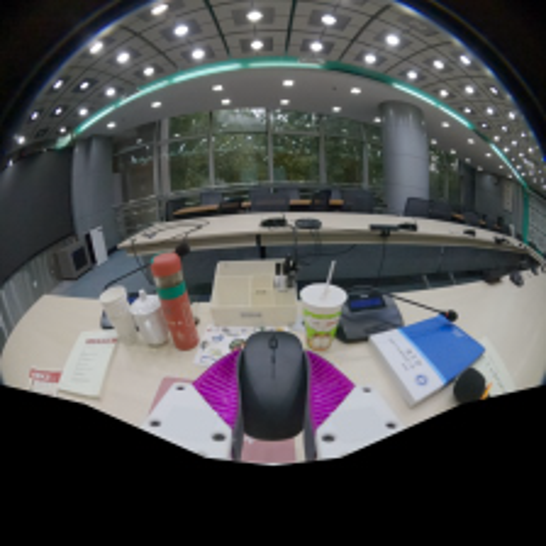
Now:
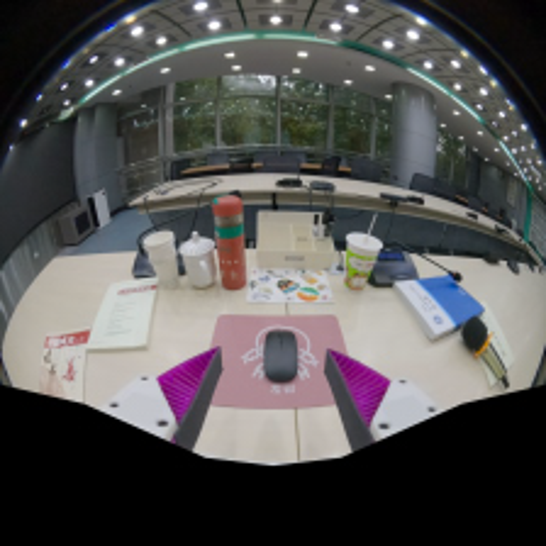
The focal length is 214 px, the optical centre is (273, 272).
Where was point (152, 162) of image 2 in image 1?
[147, 200]
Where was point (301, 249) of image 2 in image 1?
[258, 305]
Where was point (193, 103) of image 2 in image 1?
[189, 140]
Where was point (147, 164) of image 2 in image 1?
[142, 203]
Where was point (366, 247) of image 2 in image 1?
[324, 304]
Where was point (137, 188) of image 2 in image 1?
[134, 227]
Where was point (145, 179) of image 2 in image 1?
[142, 217]
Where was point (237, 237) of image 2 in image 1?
[178, 297]
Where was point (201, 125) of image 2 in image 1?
[198, 163]
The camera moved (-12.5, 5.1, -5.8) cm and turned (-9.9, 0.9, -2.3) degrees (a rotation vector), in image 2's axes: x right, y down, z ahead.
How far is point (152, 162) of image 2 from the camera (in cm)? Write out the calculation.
In image 1: (147, 200)
Lens distortion: too large to triangulate
Depth by eye ~ 395.7 cm
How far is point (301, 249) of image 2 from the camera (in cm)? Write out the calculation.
In image 1: (258, 305)
Lens distortion: small
Without the rotation = (258, 305) rotated by (9.9, -0.9, 2.3) degrees = (254, 267)
Parallax in x = 254 - 301 = -47 px
Pixels from centre = 254 - 273 = -19 px
Depth = (focal length * move right - pixels from centre * move ahead) / parallax = (214 * (-12.5) - (-19) * (-5.8)) / (-47) = (-2675 - 110.2) / (-47) = -2785.2 / (-47) = 59.3 cm
